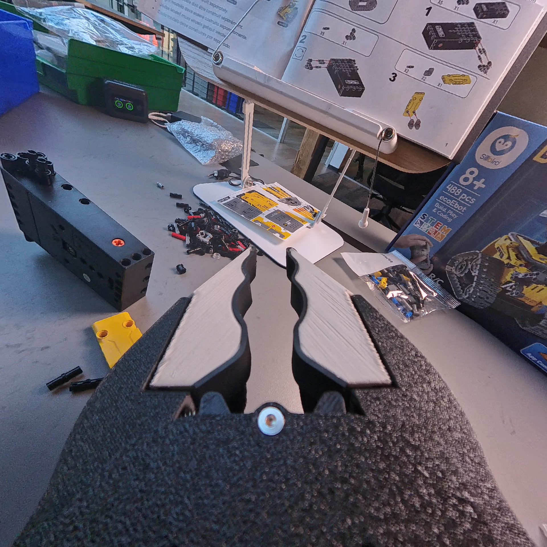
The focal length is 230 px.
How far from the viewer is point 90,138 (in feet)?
1.226

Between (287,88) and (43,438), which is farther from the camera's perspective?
(287,88)

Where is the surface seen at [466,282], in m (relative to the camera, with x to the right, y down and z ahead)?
(0.283, 0.013, 0.336)

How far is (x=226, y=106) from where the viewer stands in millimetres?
4386

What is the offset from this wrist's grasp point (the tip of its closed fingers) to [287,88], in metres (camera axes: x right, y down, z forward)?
(0.014, -0.168, 0.074)

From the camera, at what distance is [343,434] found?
50 mm

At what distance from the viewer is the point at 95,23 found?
0.510m

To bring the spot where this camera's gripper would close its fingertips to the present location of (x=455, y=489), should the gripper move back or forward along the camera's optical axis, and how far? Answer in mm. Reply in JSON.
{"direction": "back", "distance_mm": 110}

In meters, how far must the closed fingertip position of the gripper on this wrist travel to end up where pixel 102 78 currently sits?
0.602

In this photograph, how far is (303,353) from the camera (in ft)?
0.235

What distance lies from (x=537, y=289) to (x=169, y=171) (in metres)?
0.540

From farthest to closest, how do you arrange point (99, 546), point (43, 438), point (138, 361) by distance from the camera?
point (43, 438), point (138, 361), point (99, 546)

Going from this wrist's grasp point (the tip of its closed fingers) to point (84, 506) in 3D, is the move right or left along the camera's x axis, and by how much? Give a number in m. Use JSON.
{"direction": "left", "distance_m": 0.033}

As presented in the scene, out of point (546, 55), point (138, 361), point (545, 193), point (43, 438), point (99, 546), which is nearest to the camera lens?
point (99, 546)

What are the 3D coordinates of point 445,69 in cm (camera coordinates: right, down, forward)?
(15.6, -18.5, 20.8)

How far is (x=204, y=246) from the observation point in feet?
0.866

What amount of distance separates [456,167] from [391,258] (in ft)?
0.480

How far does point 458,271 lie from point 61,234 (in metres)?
0.458

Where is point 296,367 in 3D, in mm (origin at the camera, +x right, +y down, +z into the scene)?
(8, 31, 76)

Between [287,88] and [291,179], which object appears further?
[291,179]

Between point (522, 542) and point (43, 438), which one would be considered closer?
point (522, 542)

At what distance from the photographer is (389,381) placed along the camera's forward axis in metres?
0.064

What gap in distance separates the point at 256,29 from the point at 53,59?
474 millimetres

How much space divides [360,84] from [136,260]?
25.8cm

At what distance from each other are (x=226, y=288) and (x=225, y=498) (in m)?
0.068

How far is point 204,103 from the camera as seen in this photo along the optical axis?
428.8cm

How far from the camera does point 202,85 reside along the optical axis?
4.470 meters
